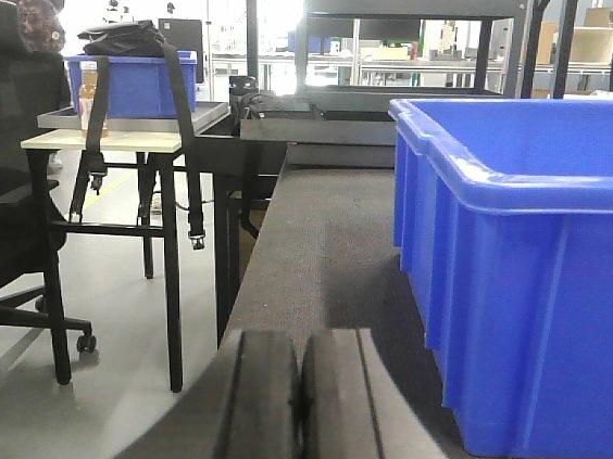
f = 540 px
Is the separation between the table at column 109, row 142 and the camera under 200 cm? Yes.
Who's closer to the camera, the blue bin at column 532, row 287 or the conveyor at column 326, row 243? The blue bin.
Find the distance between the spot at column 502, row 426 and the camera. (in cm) Roughly 32.5 cm.
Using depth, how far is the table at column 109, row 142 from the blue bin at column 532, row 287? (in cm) Roughly 122.8 cm.
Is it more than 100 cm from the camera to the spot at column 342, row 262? No.
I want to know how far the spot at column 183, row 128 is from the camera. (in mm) Roughly 1363 mm.
